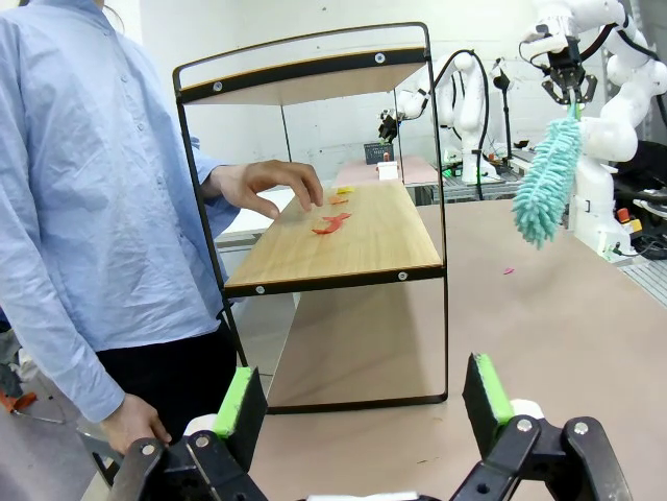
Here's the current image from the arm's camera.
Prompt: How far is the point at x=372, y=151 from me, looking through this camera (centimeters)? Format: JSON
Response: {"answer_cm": 256.9}

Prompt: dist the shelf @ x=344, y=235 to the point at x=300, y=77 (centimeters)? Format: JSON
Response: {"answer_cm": 20.1}

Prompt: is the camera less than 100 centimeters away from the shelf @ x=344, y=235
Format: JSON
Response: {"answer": true}

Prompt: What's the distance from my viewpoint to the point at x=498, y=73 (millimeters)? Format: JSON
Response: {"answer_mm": 2100}

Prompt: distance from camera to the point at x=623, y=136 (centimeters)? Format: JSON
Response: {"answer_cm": 69.4}

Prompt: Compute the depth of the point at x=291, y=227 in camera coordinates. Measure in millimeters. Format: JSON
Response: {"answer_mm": 489}

